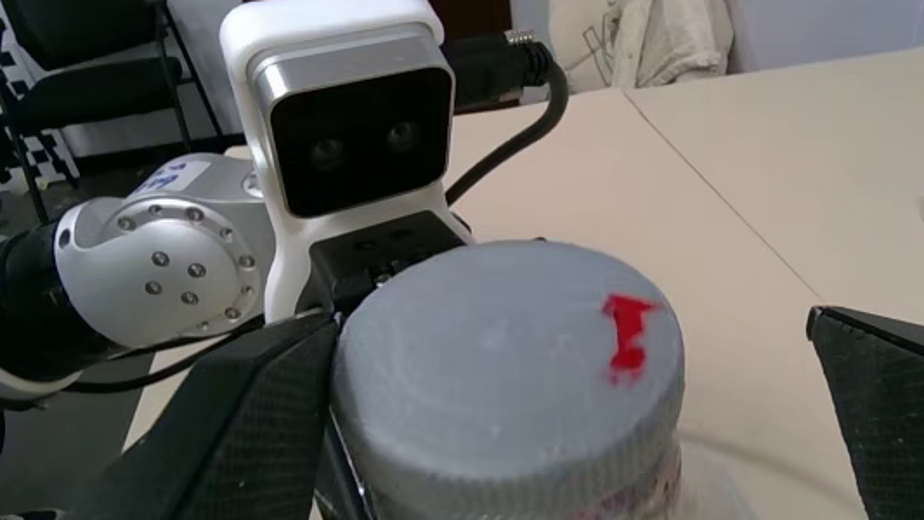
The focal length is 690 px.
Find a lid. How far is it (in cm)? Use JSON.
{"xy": [508, 368], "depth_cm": 9.1}
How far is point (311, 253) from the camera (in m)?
0.180
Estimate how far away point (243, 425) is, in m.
0.068
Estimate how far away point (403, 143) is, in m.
0.165
